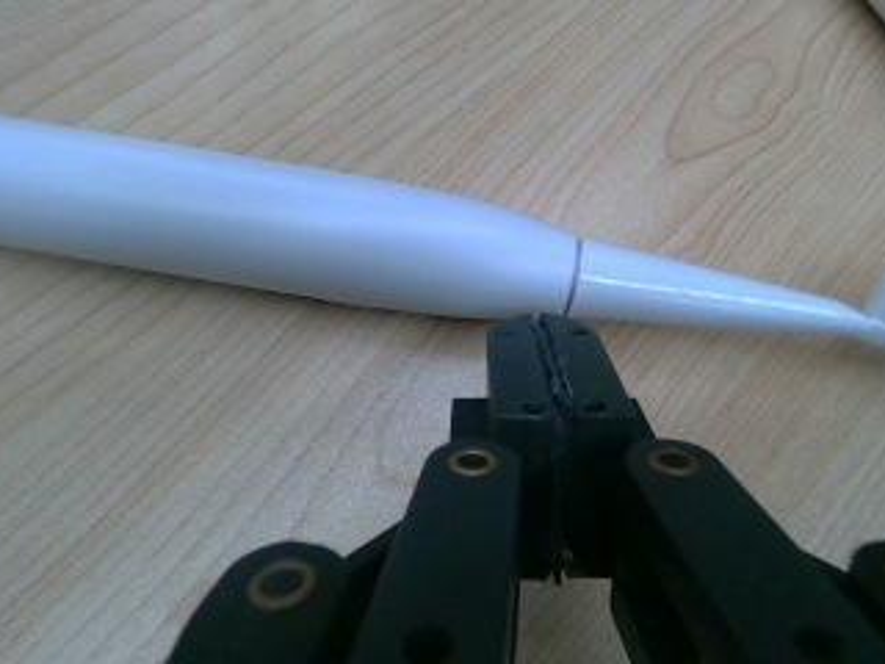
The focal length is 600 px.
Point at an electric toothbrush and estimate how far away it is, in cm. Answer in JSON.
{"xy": [300, 236], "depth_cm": 11.4}
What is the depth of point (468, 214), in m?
0.118
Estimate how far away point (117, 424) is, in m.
0.114
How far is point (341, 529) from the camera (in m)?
0.109
